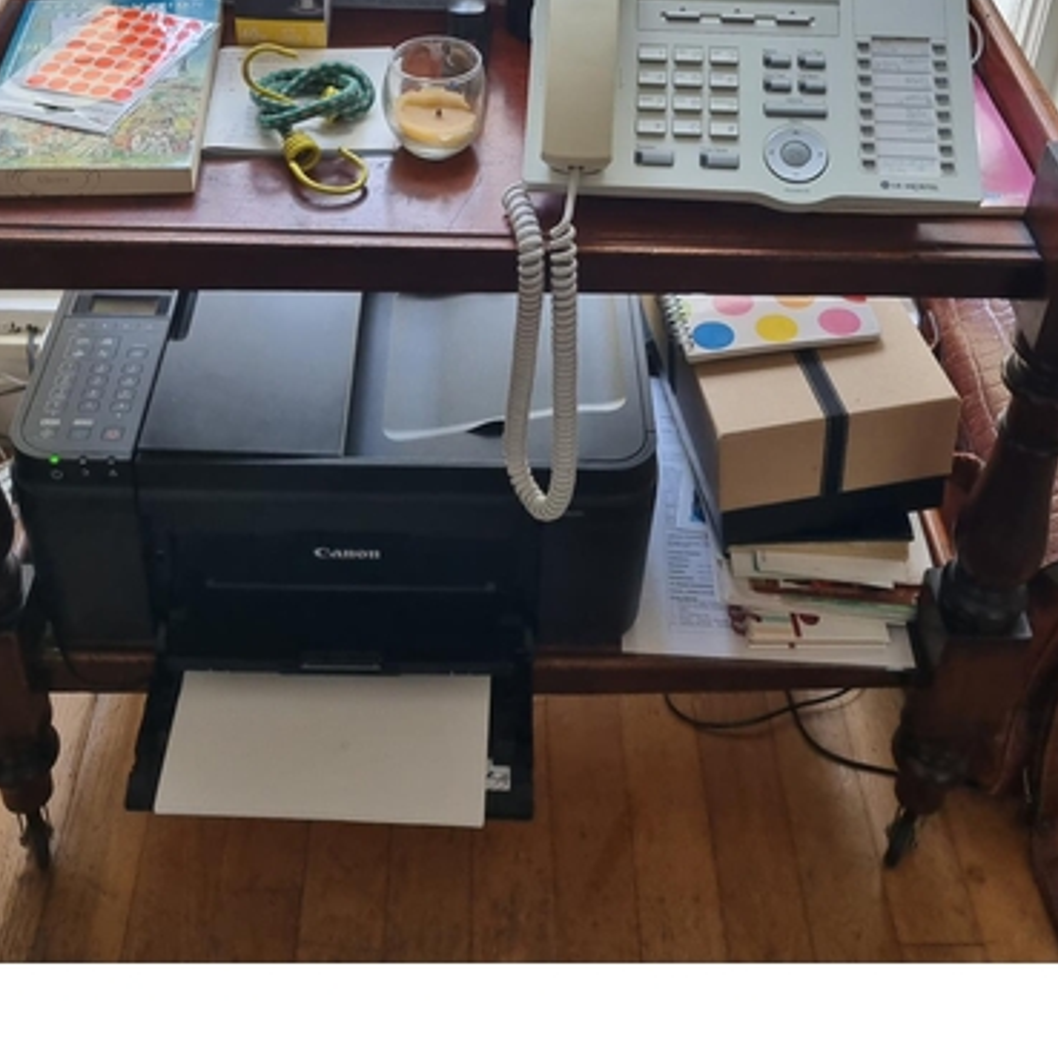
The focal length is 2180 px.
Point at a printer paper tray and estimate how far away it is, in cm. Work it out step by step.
Position in the image: (316, 752)
Endpoints: (139, 744), (531, 746)
Apparent size = √((531 − 139)² + (746 − 744)²) = 392 px
Real size ≈ 26.6 cm
Depth = focal length × real size ÷ apparent size = 2180 × 26.6 ÷ 392 = 147.9 cm
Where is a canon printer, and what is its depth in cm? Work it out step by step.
Position in the image: (325, 494)
Endpoints: (15, 465), (646, 517)
Apparent size = √((646 − 15)² + (517 − 465)²) = 633 px
Real size ≈ 42.6 cm
Depth = focal length × real size ÷ apparent size = 2180 × 42.6 ÷ 633 = 146.7 cm
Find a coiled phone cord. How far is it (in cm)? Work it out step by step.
Position in the image: (529, 354)
Endpoints: (543, 520), (572, 170)
Apparent size = √((572 − 543)² + (520 − 170)²) = 351 px
Real size ≈ 20.7 cm
Depth = focal length × real size ÷ apparent size = 2180 × 20.7 ÷ 351 = 128.6 cm
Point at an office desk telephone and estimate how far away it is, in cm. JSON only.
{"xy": [723, 98], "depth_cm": 131.1}
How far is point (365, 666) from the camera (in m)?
1.50
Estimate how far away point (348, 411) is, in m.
1.45
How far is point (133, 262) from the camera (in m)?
1.29
